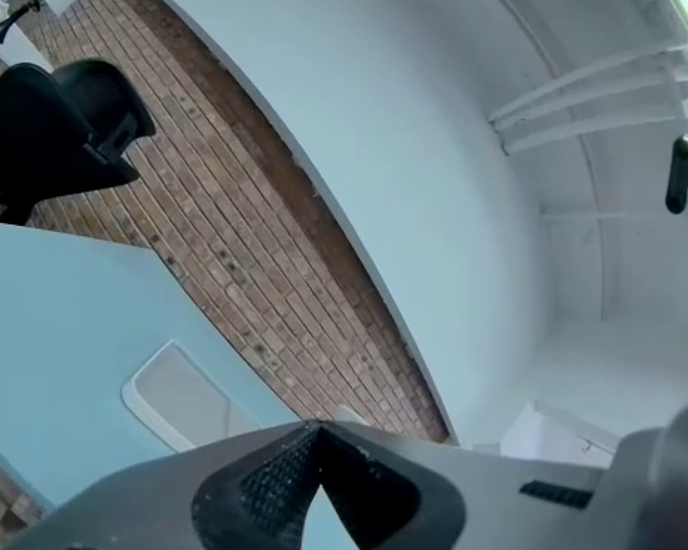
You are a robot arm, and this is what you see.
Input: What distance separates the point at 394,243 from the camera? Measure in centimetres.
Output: 101.2 centimetres from the camera.
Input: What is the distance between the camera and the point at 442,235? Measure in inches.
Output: It's 44.7 inches away.
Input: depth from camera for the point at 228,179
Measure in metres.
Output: 0.852 metres, roughly.
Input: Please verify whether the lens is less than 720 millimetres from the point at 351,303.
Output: No.
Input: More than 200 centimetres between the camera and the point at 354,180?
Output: No.
